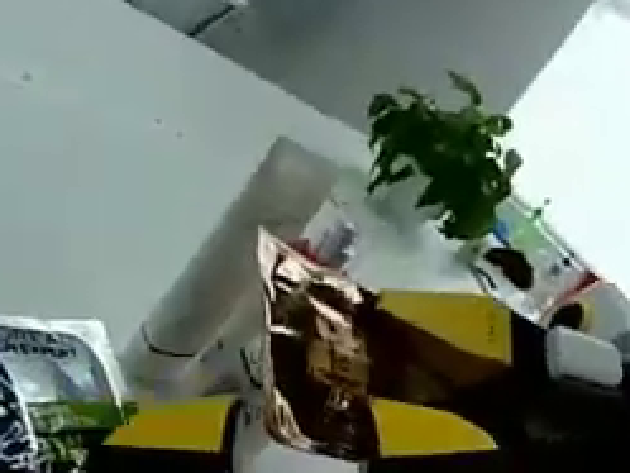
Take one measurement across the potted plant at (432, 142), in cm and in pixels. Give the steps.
Real span ≈ 35.6 cm
Edge pixels: (371, 108), (509, 186)
Span in pixels = √((509 - 371)² + (186 - 108)²) = 159 px
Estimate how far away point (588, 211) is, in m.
2.282
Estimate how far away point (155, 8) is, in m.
1.355
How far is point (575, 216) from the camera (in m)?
2.311
